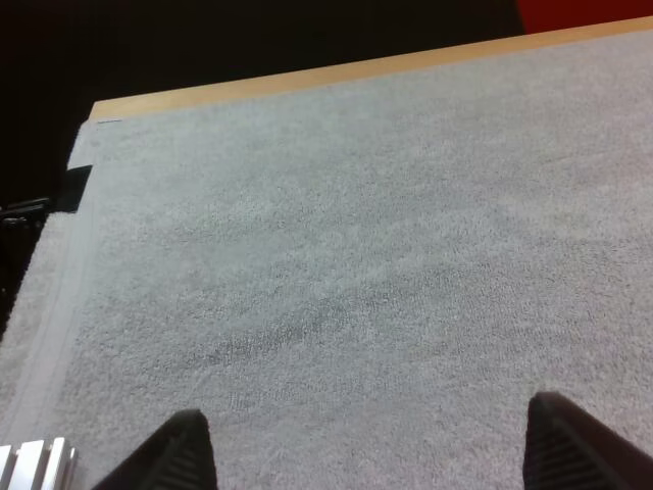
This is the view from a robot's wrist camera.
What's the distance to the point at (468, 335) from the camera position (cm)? 39.8 centimeters
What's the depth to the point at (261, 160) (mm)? 575 millimeters
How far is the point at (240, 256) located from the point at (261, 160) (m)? 0.131 meters
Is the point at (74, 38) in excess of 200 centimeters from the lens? No
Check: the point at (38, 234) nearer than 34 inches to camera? Yes
